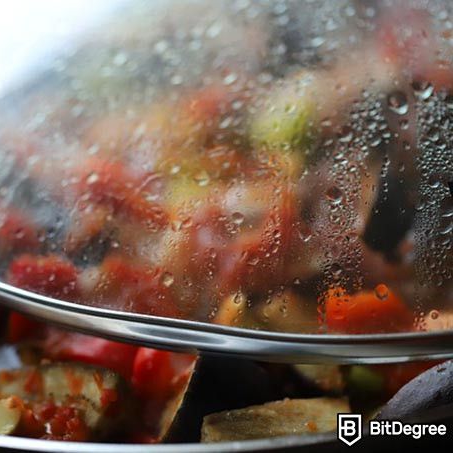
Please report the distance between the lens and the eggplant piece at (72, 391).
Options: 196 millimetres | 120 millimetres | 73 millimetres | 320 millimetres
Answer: 320 millimetres
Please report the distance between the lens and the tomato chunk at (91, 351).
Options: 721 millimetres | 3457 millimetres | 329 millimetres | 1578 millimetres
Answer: 329 millimetres
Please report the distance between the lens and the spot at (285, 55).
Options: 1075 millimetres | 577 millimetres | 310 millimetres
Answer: 310 millimetres
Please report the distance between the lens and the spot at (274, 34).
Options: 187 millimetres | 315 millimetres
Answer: 315 millimetres
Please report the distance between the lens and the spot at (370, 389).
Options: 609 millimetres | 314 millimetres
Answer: 314 millimetres
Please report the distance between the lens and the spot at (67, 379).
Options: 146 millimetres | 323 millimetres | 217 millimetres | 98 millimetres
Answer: 323 millimetres
